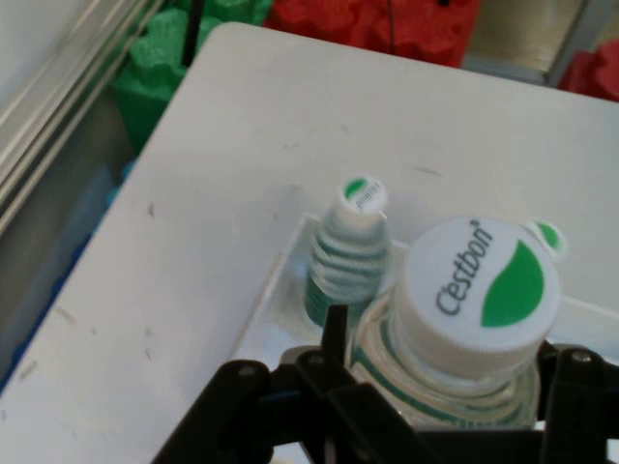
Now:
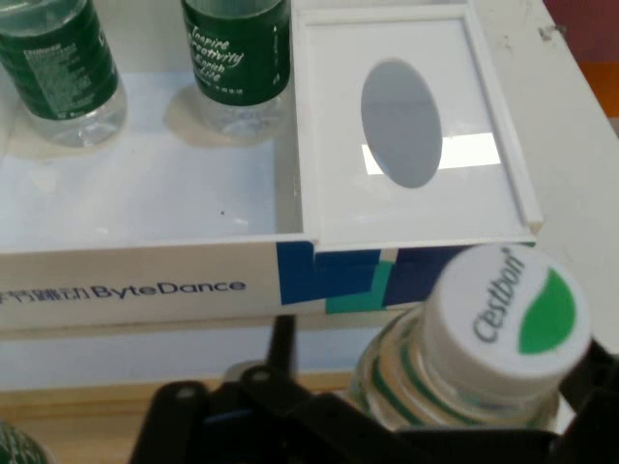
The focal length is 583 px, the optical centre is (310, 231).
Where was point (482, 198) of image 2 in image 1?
out of view
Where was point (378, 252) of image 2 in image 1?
out of view
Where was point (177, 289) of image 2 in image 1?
out of view
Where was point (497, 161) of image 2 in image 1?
out of view
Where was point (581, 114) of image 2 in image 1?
out of view
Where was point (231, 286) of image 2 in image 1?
out of view
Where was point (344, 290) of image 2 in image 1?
out of view
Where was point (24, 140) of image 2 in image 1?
[290, 317]
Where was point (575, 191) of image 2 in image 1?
out of view
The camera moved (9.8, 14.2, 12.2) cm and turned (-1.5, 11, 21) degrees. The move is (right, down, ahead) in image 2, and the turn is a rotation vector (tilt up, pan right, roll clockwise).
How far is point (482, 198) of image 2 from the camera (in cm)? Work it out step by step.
In image 1: out of view, so can't triangulate
Depth by eye ≈ 27.5 cm
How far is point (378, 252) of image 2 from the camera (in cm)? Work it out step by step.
In image 1: out of view, so can't triangulate
Depth by eye ≈ 26.5 cm
